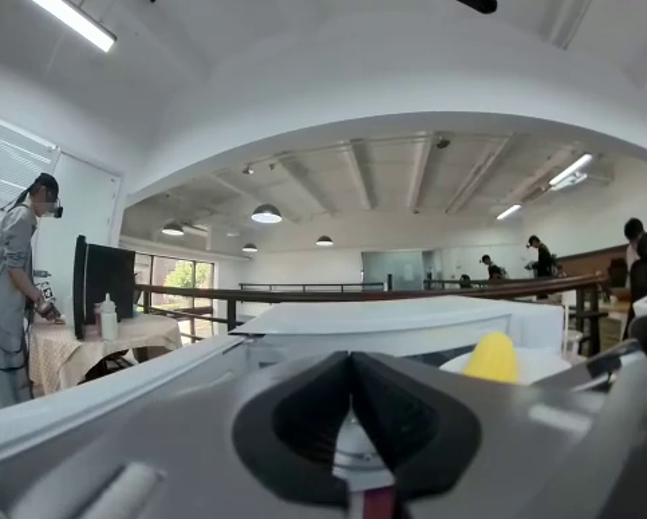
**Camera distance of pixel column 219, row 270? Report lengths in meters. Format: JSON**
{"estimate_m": 4.867}

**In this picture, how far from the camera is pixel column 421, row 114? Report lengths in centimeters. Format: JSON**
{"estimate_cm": 104.9}

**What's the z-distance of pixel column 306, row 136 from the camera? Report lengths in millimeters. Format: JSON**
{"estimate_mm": 1358}

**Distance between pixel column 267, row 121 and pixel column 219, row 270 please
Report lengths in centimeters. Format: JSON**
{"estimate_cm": 432.7}

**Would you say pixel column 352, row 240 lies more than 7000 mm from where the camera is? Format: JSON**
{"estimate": false}

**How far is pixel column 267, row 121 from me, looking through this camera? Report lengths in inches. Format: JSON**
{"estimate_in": 54.6}

